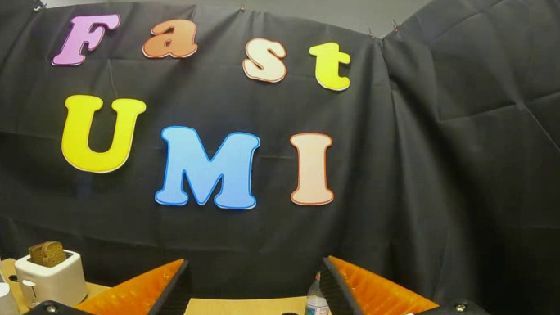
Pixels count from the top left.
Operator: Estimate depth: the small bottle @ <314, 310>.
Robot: Approx. 51.4 centimeters
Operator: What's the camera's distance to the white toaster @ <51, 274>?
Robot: Approx. 36.6 centimeters
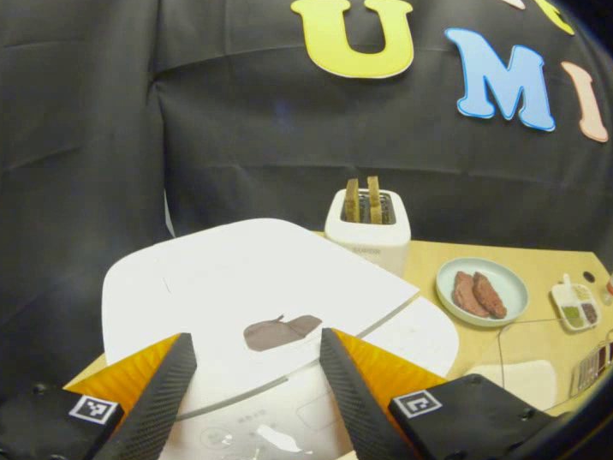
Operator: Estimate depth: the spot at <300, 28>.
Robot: Approx. 58.7 centimeters
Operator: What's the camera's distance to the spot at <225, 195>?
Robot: Approx. 86.4 centimeters
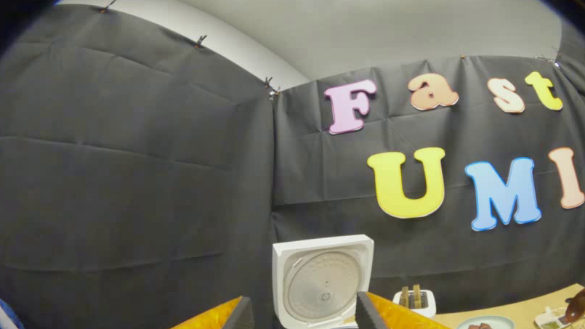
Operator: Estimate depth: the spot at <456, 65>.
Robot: Approx. 97.9 centimeters
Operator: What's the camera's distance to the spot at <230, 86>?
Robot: Approx. 126.5 centimeters
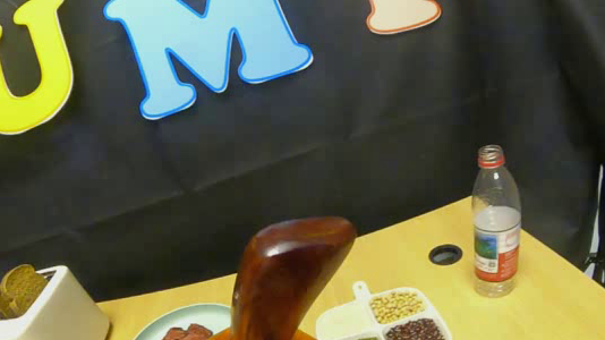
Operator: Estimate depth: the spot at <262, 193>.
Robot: Approx. 73.8 centimeters
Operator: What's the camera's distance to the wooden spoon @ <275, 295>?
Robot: Approx. 9.1 centimeters
